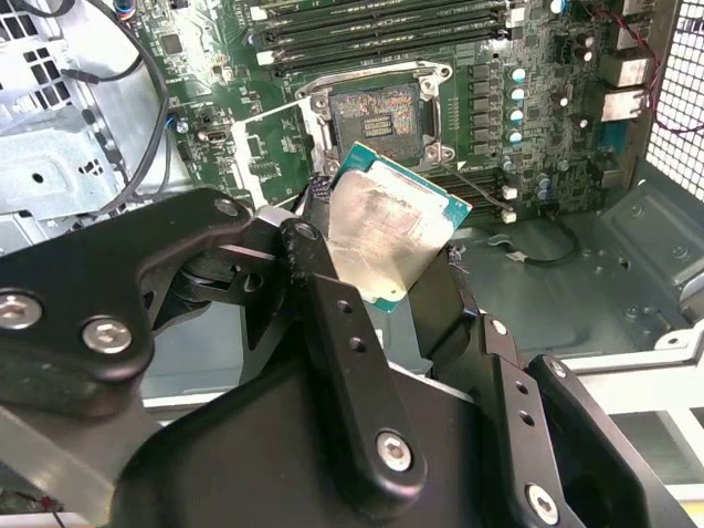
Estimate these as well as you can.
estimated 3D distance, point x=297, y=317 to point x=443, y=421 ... 34 mm
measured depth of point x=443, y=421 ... 82 mm
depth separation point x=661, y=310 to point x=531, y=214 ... 111 mm
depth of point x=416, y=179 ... 138 mm
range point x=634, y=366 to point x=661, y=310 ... 34 mm
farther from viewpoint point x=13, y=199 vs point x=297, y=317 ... point x=13, y=199
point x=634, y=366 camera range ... 221 mm
